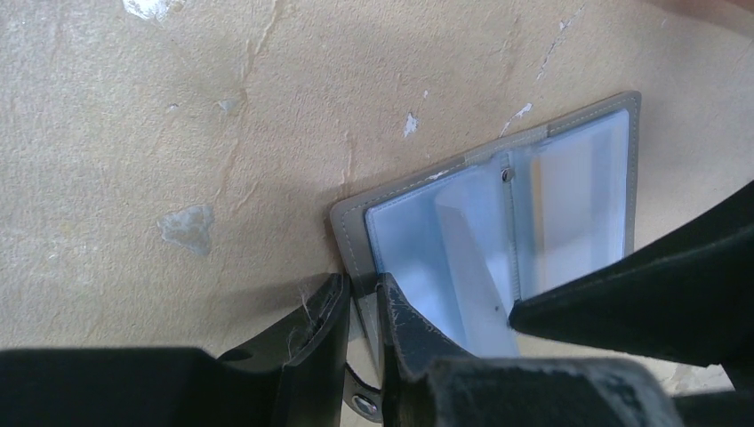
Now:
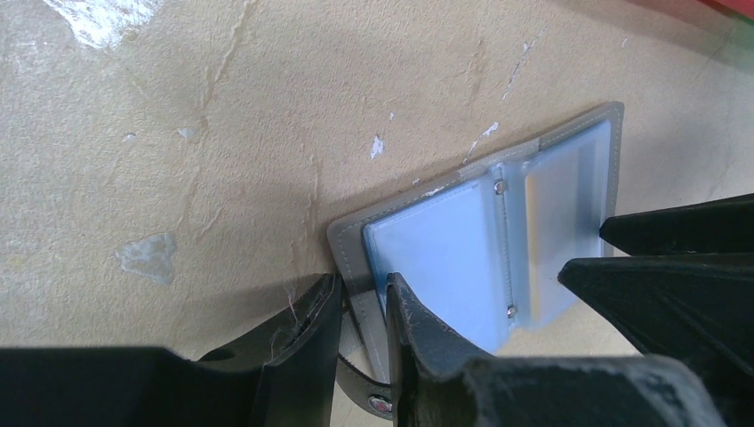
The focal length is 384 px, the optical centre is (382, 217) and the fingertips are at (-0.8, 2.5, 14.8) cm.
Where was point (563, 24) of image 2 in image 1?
[601, 3]
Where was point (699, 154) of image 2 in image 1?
[737, 142]
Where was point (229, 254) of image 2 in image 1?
[264, 228]
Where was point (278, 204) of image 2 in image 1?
[312, 179]
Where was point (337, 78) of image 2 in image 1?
[373, 54]
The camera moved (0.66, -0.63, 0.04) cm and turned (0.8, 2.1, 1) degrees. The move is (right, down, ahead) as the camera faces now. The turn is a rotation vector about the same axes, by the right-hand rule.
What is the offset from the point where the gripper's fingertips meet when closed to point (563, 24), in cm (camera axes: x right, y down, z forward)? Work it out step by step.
Same point in image 1: (601, 3)
Lens distortion: small
Without the rotation = (601, 3) rotated by (-0.8, -2.1, -1) degrees = (578, 11)
Disparity in x = 578 − 563 = 15 px
Pixels from centre = 578 − 382 = 196 px
Depth = (focal length × move right − pixels from centre × move ahead) ÷ disparity = (384 × 0.66 − 196 × 0.04) ÷ 15 = (253.44 − 7.84) ÷ 15 = 245.6 ÷ 15 = 16.4 cm
Right of the camera ≈ 7.8 cm
Down from the camera ≈ -8.4 cm
From the fingertips = (right, down, depth) − fingertips = (7.8, -8.4, 16.4) − (-0.8, 2.5, 14.8) = (8.6, -10.9, 1.6) cm
Would the fingertips close on that exact spot? no
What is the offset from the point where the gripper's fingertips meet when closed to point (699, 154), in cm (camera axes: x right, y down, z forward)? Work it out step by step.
Same point in image 1: (737, 142)
Lens distortion: small, but there's too little parallax to triangulate reliably
Depth by eye ≈ 24.1 cm
Right of the camera ≈ 20.2 cm
Down from the camera ≈ -4.0 cm
From the fingertips = (right, down, depth) − fingertips = (20.2, -4.0, 24.1) − (-0.8, 2.5, 14.8) = (21.0, -6.5, 9.3) cm
Would the fingertips close on that exact spot? no
